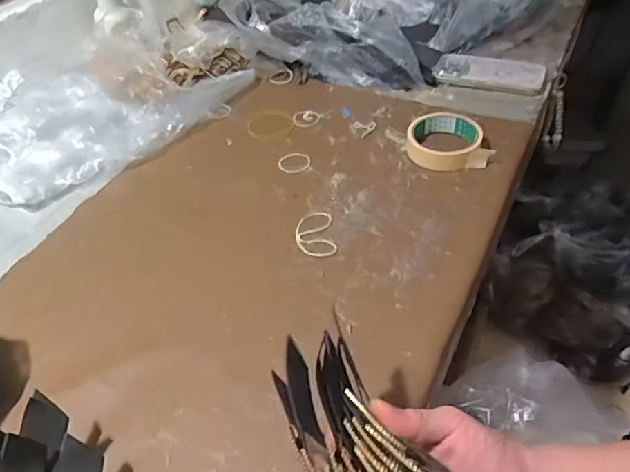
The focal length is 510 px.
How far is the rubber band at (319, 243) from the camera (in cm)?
56.9
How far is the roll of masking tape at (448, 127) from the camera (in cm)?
64.7
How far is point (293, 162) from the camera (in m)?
0.67
